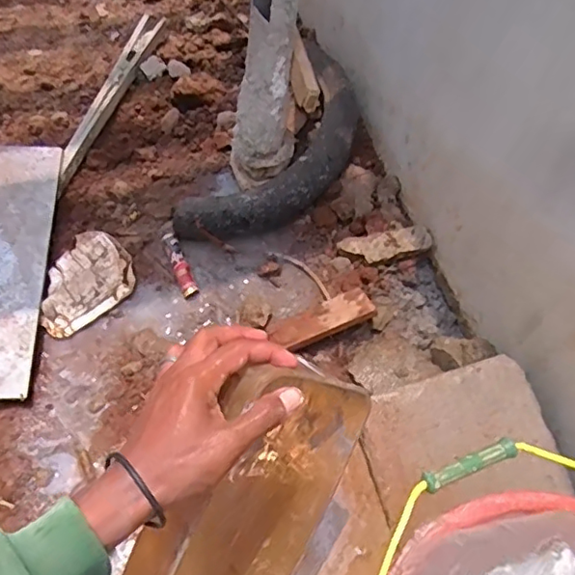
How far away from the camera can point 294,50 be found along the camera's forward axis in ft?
2.583

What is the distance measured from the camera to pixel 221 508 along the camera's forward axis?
0.505 meters

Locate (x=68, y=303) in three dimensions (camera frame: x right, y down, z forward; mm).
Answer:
(-303, 22, 809)

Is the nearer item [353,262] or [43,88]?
[353,262]

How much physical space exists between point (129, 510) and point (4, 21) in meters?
1.143

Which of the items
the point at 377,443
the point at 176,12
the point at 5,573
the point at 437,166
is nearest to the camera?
the point at 5,573

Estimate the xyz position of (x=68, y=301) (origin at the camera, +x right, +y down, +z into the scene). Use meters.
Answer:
(-0.303, 0.019, 0.811)

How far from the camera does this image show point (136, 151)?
0.996m

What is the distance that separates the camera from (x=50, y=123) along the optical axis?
3.295 ft

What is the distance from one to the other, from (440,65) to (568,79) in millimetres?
217

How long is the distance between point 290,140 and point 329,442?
0.554 metres

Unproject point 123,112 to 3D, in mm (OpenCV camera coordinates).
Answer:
(-291, -311, 1039)

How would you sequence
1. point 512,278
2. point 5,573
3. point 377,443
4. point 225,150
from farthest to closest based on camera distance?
1. point 225,150
2. point 512,278
3. point 377,443
4. point 5,573

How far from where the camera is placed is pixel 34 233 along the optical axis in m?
0.849

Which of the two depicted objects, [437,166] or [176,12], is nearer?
[437,166]

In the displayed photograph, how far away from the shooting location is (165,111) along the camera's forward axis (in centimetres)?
106.6

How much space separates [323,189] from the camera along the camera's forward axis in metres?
0.924

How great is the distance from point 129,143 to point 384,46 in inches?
17.94

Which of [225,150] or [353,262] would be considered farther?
[225,150]

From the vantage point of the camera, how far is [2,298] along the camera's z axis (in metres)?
0.779

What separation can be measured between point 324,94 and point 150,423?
29.84 inches

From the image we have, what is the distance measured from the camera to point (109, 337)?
803mm

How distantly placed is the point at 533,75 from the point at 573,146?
0.303ft
